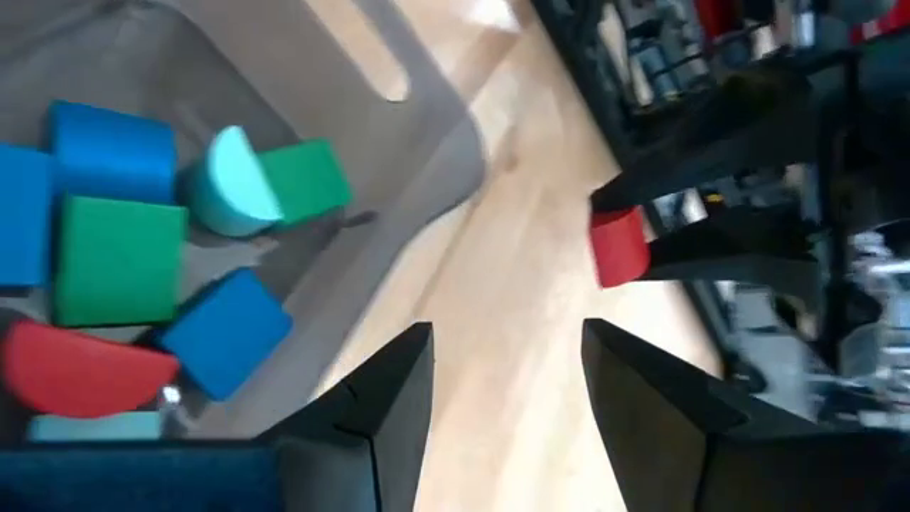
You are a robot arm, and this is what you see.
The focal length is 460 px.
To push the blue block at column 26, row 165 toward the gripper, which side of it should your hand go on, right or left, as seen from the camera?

left

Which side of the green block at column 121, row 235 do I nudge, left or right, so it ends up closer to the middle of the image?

left

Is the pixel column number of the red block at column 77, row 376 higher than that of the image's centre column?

no

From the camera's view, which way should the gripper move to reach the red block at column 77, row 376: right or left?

left

